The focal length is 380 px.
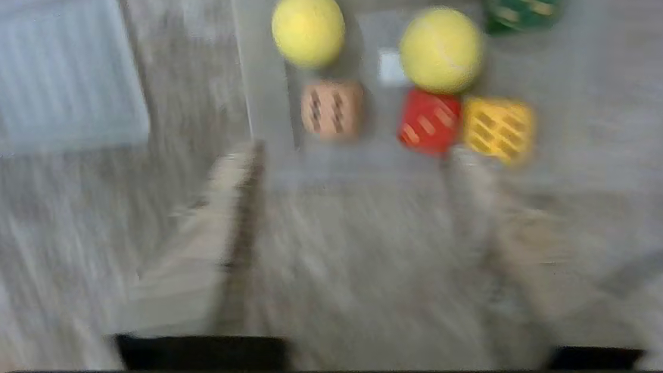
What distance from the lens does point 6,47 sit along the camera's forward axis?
0.478m

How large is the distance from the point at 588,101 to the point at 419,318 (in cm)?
26.9

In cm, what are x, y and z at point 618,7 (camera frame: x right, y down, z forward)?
(22.3, -13.9, 29.7)

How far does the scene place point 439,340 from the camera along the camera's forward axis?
429mm

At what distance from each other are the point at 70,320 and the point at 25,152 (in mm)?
282

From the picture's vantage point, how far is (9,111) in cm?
51.1

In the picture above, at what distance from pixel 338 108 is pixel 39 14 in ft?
1.330

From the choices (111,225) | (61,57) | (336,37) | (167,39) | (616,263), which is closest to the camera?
(336,37)

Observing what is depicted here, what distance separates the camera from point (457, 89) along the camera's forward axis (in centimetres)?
30.9

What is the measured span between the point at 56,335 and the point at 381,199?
2.031ft

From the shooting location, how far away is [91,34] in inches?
17.15

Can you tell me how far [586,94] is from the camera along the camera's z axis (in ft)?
1.047

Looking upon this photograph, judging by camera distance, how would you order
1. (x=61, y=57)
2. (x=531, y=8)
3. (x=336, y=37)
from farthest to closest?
(x=61, y=57), (x=336, y=37), (x=531, y=8)

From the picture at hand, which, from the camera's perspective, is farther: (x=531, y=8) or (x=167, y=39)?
(x=167, y=39)

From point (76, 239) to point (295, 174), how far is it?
0.373 metres

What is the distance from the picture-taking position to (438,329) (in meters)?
0.426

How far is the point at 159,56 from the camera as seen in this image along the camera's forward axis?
420mm

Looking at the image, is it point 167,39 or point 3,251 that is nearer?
point 167,39

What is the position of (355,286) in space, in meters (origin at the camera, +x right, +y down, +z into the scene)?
(0.027, 0.114, 0.439)

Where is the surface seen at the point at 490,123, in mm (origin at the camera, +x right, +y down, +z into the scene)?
(130, -51, 315)

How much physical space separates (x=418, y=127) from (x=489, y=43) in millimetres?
93

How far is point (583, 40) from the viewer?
1.010 ft

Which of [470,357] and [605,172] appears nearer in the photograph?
[605,172]
